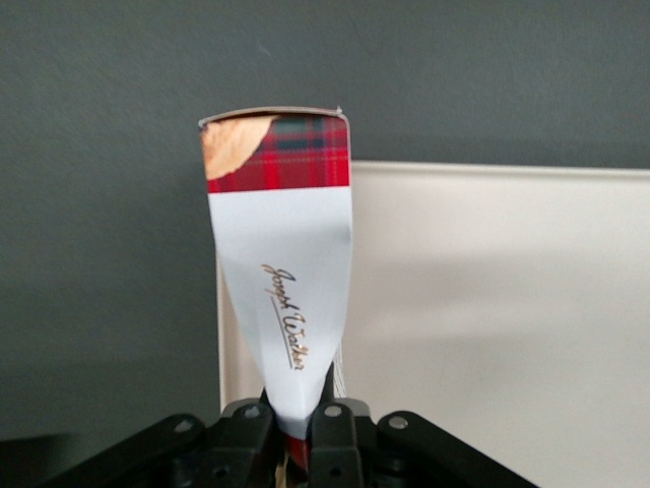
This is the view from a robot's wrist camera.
From the camera's point of view, is point <524, 159> or point <282, 388> farther away?
point <524, 159>
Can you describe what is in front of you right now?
A package with a red tartan band and a white side is held between my dark gripper fingers. Behind it are a plain dark grey-green surface and a large off-white panel or tray with a raised edge.
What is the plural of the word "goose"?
Geese
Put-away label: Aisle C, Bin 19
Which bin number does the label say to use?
The label says to use bin 19.
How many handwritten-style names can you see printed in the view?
I can see one handwritten-style name.
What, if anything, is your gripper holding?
My gripper is holding a white and red tartan package with "Joseph Walker" written on it.
